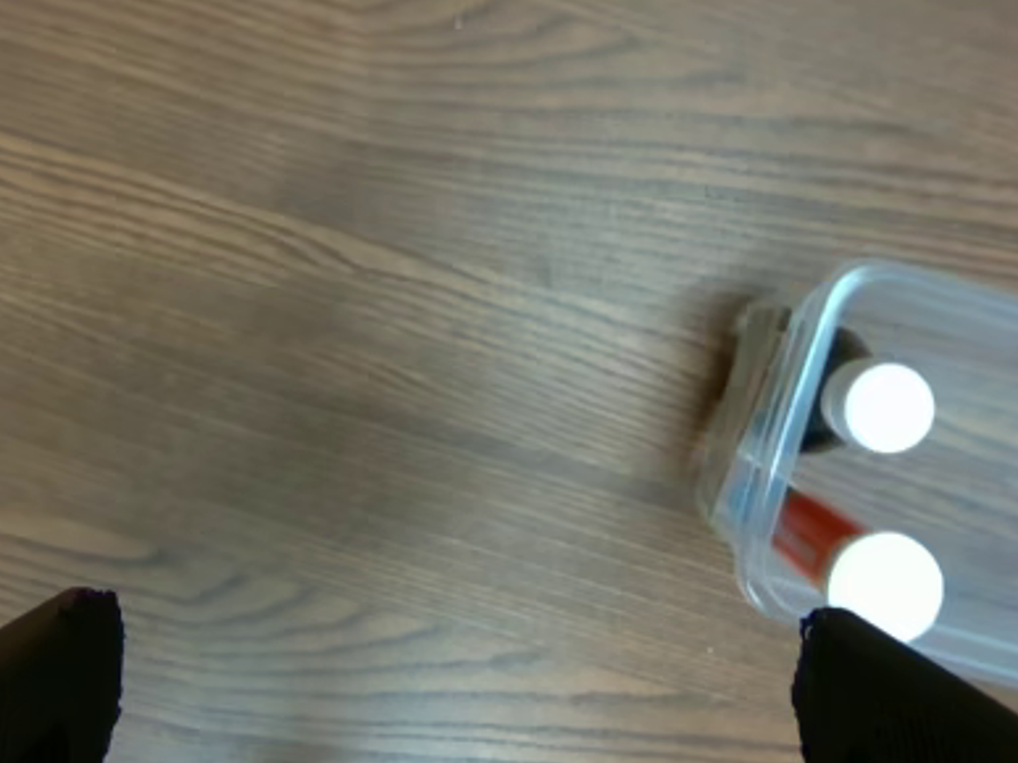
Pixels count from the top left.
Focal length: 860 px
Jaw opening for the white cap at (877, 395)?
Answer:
1.4 inches, roughly.
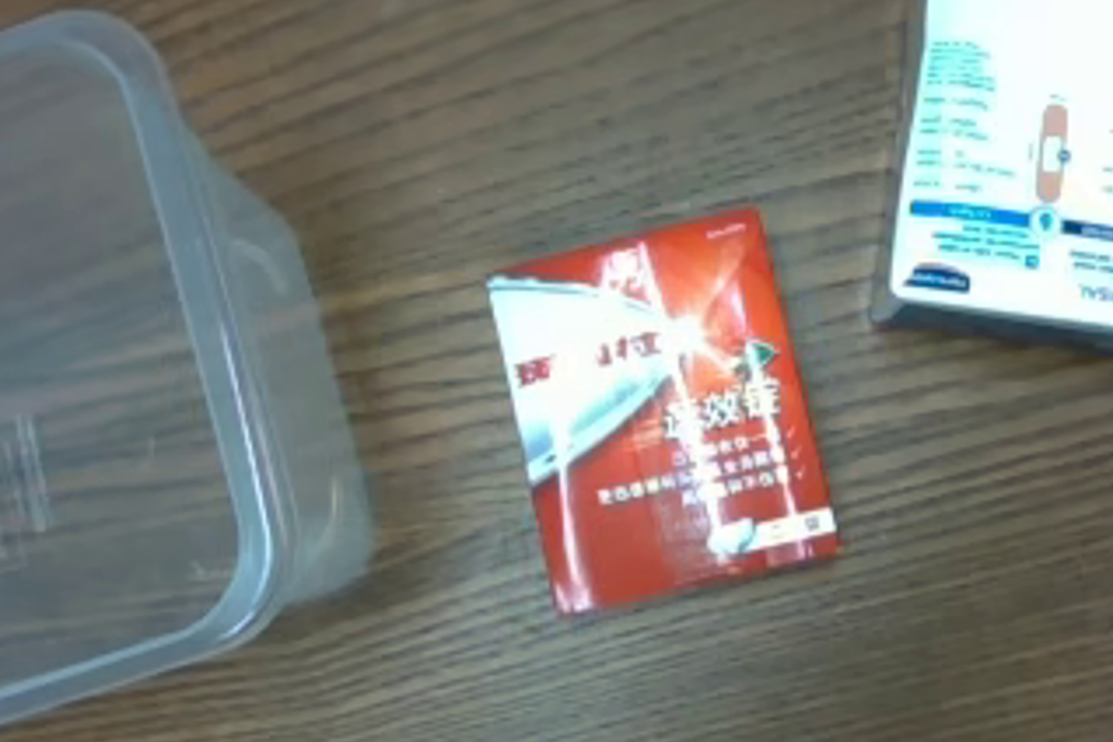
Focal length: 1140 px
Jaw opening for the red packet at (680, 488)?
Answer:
2.7 inches, roughly.
